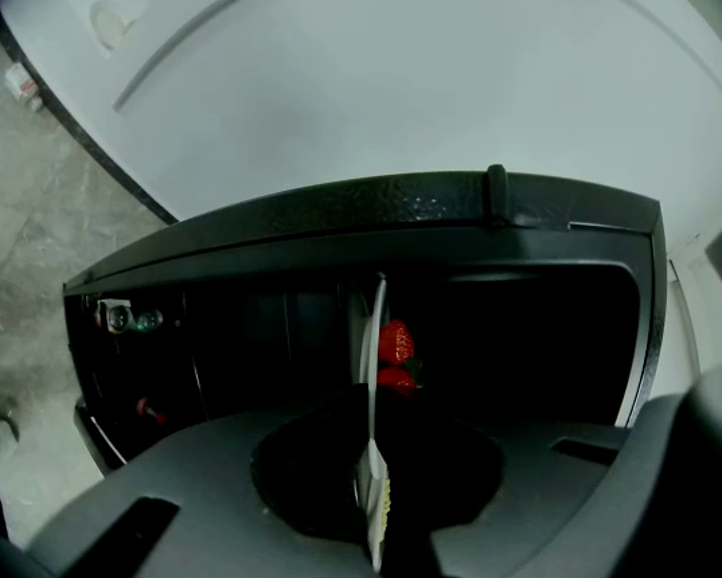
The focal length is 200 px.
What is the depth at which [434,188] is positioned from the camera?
0.197 ft

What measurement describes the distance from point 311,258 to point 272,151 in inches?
20.29

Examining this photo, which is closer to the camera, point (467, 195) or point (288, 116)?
point (467, 195)

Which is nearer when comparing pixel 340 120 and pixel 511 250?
pixel 511 250

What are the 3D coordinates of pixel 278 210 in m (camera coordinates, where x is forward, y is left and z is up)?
(0.071, 0.031, 0.030)

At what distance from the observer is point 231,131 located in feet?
1.21

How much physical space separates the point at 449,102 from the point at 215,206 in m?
0.73

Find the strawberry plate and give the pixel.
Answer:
(373, 334)

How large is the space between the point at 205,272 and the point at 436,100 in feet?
1.58

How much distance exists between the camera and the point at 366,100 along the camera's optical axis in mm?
316

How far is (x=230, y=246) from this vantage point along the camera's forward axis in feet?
0.26

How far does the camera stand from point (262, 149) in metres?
0.42

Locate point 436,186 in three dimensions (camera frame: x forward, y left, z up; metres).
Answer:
(0.060, -0.025, 0.034)

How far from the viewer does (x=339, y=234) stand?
0.07 meters

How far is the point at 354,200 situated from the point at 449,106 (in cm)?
45.4

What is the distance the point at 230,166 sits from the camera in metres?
0.45

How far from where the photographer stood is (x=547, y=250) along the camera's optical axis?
6.2cm

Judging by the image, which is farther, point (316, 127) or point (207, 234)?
point (316, 127)
